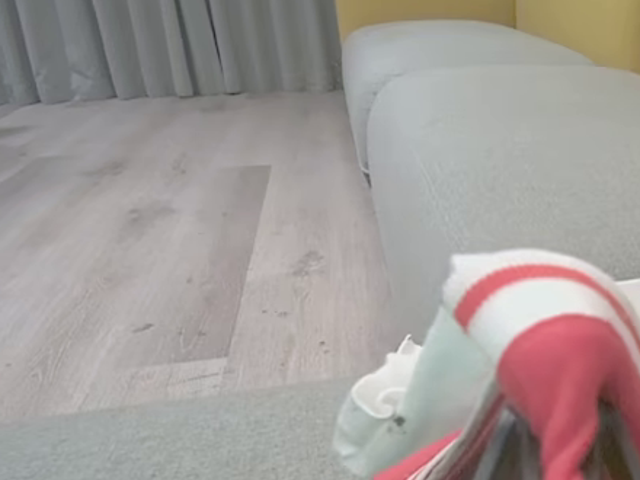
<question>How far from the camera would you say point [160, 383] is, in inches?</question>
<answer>45 inches</answer>
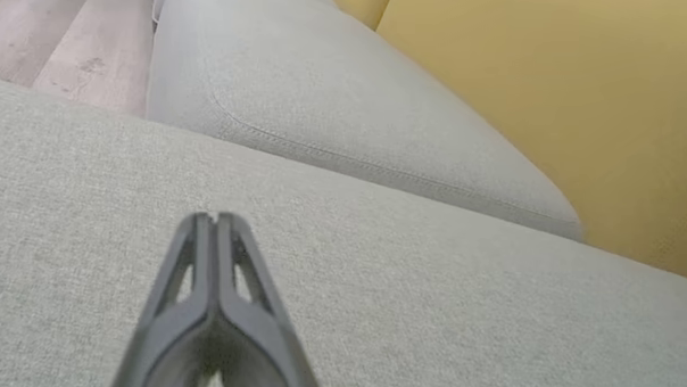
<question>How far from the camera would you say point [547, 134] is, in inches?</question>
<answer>40 inches</answer>
